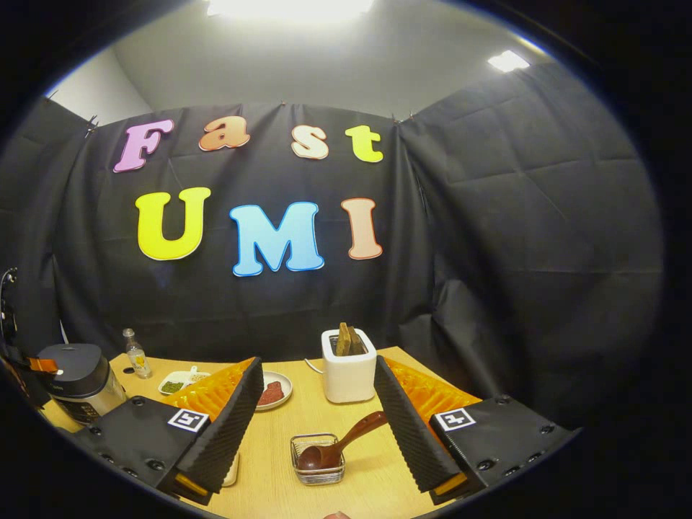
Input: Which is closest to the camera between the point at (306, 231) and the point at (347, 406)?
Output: point at (347, 406)
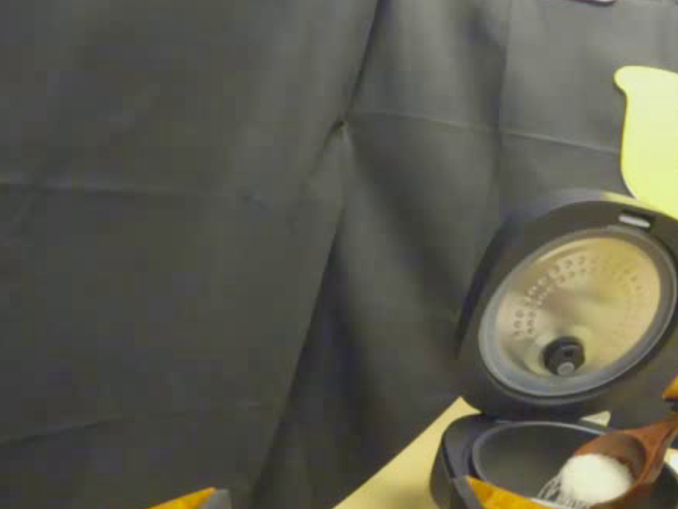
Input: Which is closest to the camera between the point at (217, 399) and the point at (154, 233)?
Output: point at (154, 233)
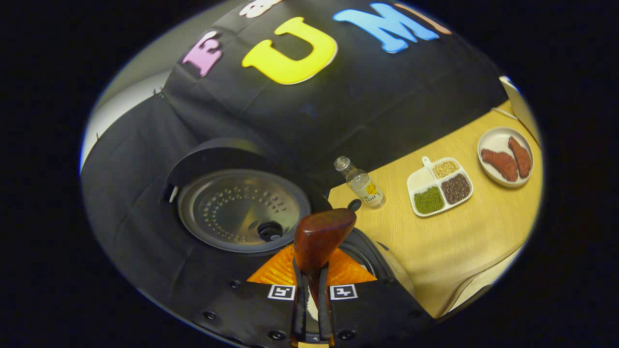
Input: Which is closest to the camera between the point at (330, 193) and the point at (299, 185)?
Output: point at (299, 185)
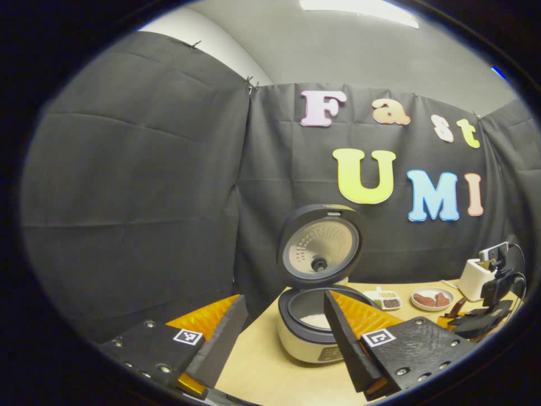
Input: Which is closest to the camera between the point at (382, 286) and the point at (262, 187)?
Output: point at (382, 286)
